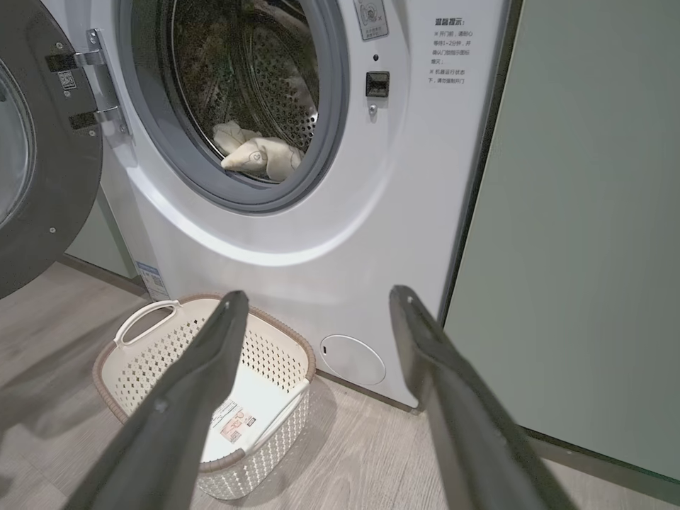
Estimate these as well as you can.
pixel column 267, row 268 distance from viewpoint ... 49.8 cm
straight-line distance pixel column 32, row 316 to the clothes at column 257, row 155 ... 70.6 cm
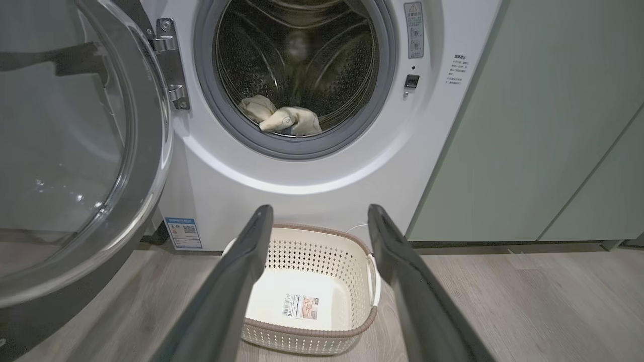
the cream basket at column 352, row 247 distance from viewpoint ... 54.8 cm
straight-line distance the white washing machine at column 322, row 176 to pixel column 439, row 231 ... 34.8 cm
